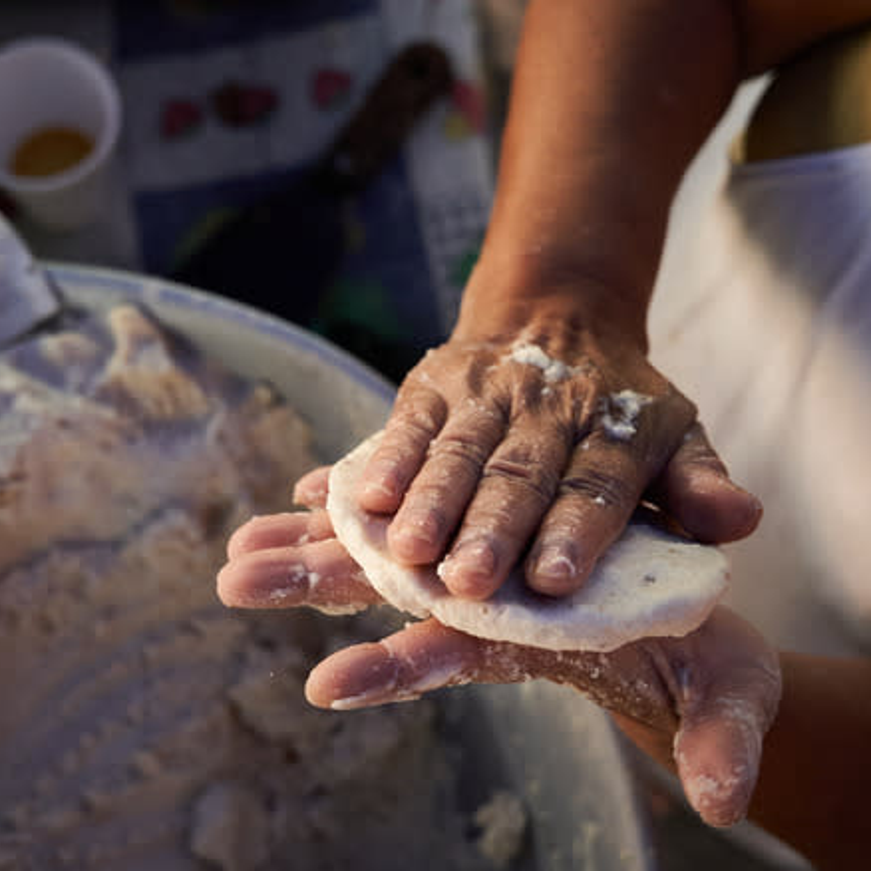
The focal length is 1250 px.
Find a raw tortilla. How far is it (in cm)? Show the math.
Position in the image: (523, 615)
Endpoints: (341, 539), (710, 607)
Size in the image = sqrt((710 - 341)^2 + (607 - 539)^2) = 375 px
Actual size ≈ 12.0 cm
Depth = focal length * actual size / size in the image = 1250 * 12.0 / 375 = 40.0 cm
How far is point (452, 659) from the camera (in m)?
0.41
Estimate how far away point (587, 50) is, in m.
0.54
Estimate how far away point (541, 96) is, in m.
0.55
